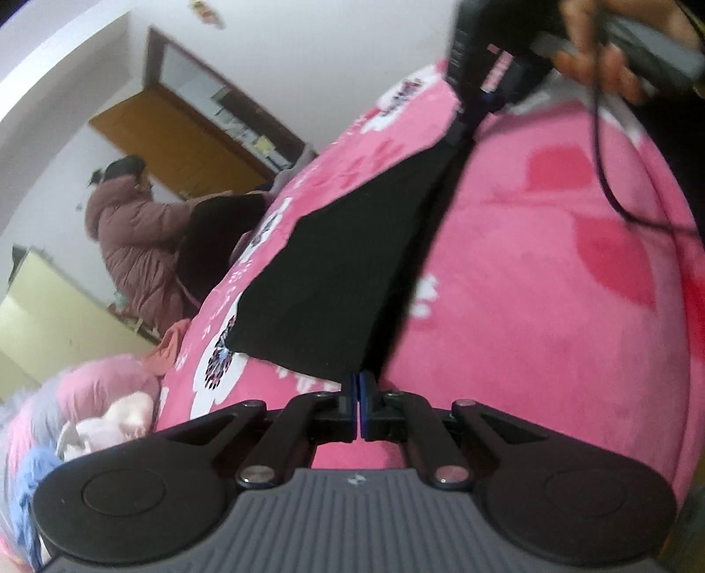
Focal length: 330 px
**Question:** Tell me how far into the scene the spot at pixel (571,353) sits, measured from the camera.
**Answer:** 10.6 centimetres

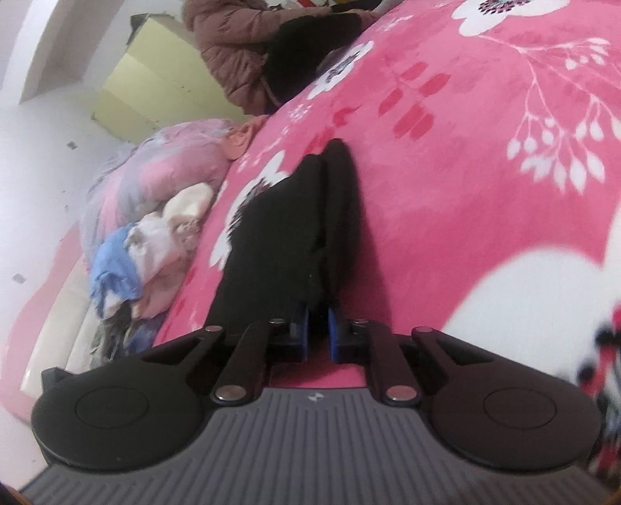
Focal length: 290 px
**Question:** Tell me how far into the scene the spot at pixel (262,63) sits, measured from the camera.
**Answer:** 83.9 centimetres

